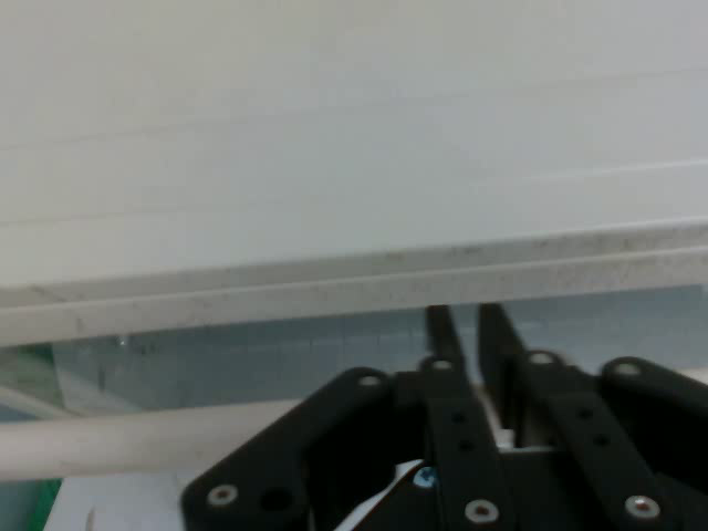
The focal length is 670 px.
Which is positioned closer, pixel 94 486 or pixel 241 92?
pixel 241 92

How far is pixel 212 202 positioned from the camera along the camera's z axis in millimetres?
220

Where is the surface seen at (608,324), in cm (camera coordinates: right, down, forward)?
(18.4, 4.3, 48.7)

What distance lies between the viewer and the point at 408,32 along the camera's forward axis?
241 millimetres

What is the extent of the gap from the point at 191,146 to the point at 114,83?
0.140ft

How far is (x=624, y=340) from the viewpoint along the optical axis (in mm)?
480

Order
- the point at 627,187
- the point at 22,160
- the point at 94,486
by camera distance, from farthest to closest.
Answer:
1. the point at 94,486
2. the point at 22,160
3. the point at 627,187

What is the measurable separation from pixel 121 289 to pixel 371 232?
84mm

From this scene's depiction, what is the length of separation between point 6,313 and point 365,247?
12.7 centimetres

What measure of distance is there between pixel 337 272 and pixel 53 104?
0.122 metres

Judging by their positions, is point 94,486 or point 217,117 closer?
point 217,117

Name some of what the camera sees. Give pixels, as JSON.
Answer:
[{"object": "handle bar", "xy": [133, 437]}]

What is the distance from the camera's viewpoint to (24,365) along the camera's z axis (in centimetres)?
33.5

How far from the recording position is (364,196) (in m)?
0.216

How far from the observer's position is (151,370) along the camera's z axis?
1.581ft

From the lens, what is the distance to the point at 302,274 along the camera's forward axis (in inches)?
8.60

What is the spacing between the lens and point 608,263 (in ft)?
0.731

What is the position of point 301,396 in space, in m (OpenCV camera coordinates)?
(-0.039, 0.096, 0.486)
